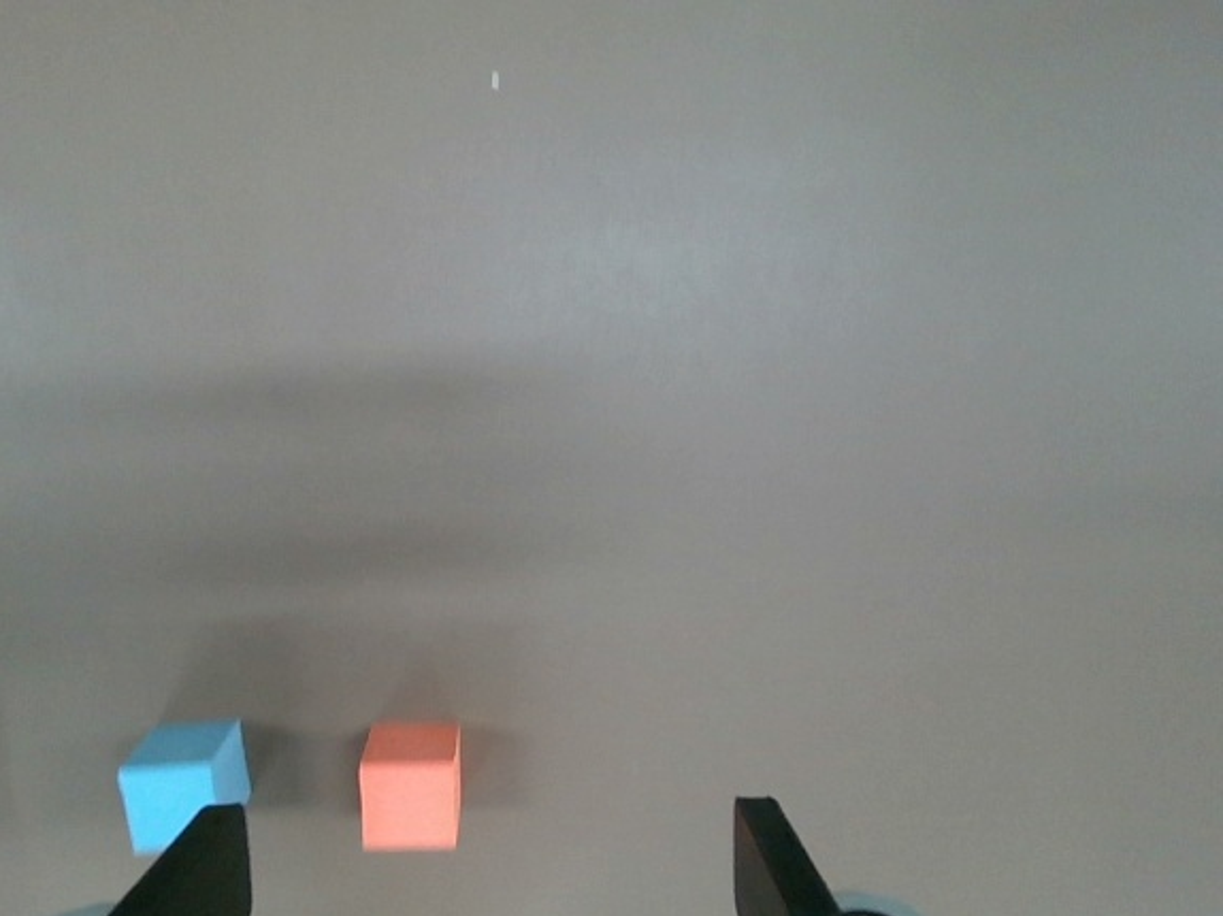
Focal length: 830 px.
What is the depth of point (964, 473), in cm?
55.9
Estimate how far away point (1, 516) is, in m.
0.54
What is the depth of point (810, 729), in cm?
60.0
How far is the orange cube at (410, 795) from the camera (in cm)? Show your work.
Physical span ≈ 8.4 cm
Opposite edges: (410, 723), (410, 851)
Span in the image = 851 - 723 = 128 px
Depth = focal length · physical span / span in the image = 830 · 8.4 / 128 = 54.5 cm
